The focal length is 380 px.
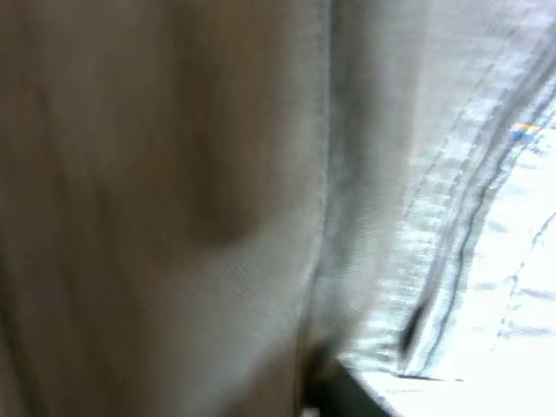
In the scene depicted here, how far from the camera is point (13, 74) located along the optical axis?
0.066 meters

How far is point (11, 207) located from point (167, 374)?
47 mm

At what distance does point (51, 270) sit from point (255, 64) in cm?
6.3

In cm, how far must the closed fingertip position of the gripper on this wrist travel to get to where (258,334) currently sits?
0.6

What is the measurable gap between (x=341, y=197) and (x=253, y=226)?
0.024 metres

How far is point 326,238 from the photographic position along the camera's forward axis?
0.100 meters

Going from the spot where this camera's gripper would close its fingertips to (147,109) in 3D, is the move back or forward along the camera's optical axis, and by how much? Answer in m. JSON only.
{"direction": "back", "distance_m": 0.018}

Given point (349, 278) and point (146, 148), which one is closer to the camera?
point (146, 148)

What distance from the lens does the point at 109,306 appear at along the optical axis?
0.281ft

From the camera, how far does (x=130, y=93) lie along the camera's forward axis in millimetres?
74

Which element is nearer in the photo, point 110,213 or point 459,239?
point 110,213

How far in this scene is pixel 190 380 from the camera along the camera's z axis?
0.099 m

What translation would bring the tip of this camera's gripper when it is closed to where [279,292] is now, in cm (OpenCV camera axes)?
(0.9, -1.2, 0.5)

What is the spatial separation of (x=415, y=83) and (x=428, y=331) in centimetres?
7.9

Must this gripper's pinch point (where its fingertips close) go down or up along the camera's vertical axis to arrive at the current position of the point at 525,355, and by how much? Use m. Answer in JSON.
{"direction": "down", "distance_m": 0.020}

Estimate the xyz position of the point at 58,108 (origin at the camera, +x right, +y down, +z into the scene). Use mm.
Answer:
(-43, -20, 70)

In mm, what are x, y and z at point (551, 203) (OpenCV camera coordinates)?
(82, -2, 118)

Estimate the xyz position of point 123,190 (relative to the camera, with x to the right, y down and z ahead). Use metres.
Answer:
(-0.034, -0.004, 0.080)

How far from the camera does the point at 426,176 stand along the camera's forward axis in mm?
102

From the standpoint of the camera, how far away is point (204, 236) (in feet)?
0.294

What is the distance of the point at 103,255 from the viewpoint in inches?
3.24

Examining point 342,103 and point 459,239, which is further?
point 459,239

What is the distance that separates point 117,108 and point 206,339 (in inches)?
2.37

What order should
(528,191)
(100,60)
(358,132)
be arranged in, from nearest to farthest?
1. (100,60)
2. (358,132)
3. (528,191)

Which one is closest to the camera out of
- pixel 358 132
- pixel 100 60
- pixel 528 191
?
pixel 100 60

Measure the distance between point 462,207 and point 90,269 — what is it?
0.099 meters

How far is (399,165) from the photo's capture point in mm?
99
